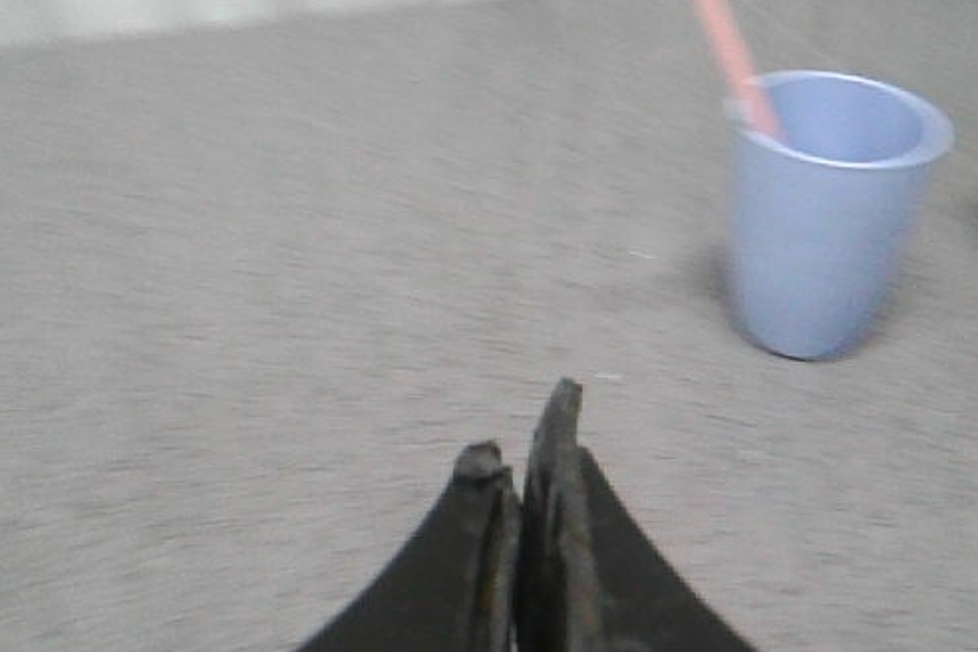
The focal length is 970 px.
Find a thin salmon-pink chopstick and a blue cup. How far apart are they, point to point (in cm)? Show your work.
Thin salmon-pink chopstick: at (726, 44), depth ~ 34.6 cm
Blue cup: at (827, 199), depth ~ 36.6 cm
Difference across the image ~ 6.8 cm
Depth difference = 36.6 - 34.6 = 2.0 cm
Distance = sqrt(difference across the image**2 + depth difference**2) = sqrt(6.8**2 + 2.0**2) = 7.1 cm
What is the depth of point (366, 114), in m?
0.607
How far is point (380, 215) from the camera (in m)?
0.518
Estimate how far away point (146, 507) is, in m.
0.361
